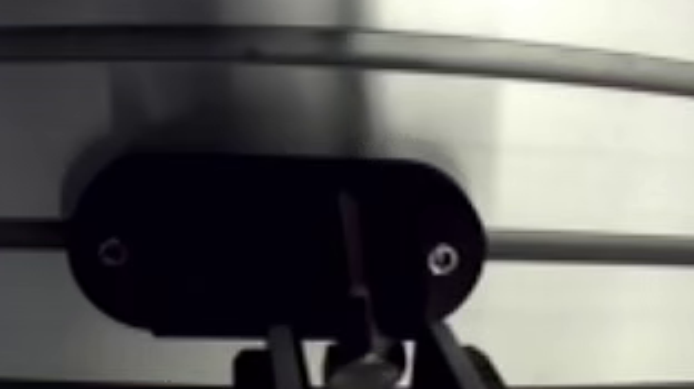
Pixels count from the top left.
Camera-to-point [457, 107] range in mm? Format: JSON
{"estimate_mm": 210}
Please give distance of point [572, 110] from point [32, 376]. Give it in mm. Format: JSON
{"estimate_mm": 163}
How far does the camera sit from point [121, 114] in mm? Format: JSON
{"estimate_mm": 199}
Can you measure point [121, 114] to point [23, 327] in mm? Format: JSON
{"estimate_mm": 67}
